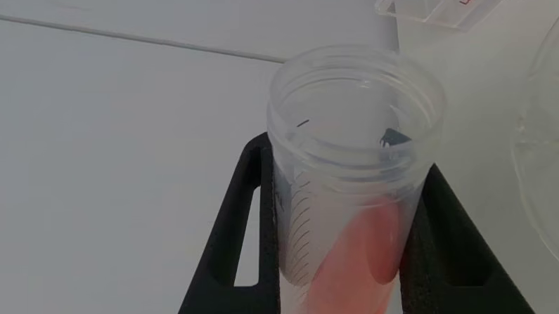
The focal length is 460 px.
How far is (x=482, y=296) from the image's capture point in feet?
0.241

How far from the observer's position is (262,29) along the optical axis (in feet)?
1.354

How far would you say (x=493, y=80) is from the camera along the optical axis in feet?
1.046

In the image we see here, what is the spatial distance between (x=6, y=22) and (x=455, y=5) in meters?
0.343

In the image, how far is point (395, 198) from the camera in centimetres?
9.3

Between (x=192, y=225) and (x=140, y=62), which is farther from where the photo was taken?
(x=140, y=62)

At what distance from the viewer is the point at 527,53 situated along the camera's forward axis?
0.289 metres

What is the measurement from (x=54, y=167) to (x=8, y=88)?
7.5 centimetres

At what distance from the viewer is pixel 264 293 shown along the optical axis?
0.253 feet

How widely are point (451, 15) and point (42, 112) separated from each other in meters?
0.309

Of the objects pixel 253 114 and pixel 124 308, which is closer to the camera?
pixel 124 308

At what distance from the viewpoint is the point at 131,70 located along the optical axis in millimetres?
371

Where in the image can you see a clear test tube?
(349,209)

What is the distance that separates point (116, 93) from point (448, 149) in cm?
27.2

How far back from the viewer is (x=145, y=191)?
13.39 inches

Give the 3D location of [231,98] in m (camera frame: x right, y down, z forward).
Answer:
(-0.040, -0.049, 0.384)

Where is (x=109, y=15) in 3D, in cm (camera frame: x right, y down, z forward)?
(-14.2, -11.9, 38.5)

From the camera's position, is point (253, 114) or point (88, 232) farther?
point (253, 114)
